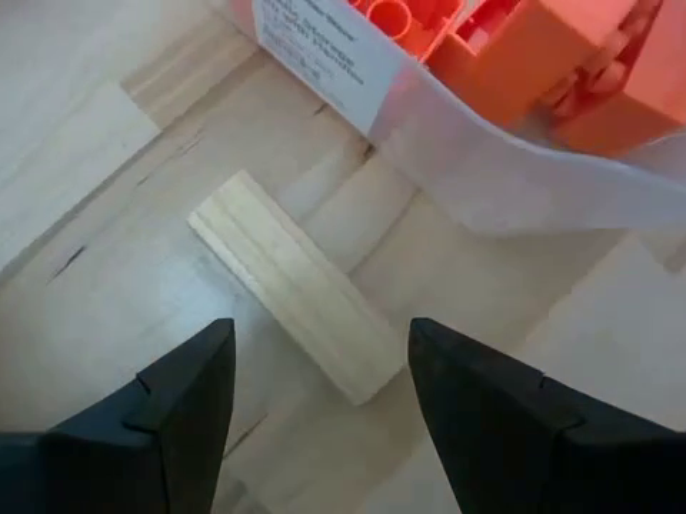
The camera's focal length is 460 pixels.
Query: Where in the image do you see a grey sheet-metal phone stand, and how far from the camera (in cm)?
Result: Not in this picture.
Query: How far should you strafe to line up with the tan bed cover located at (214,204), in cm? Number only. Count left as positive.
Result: Not in this picture.
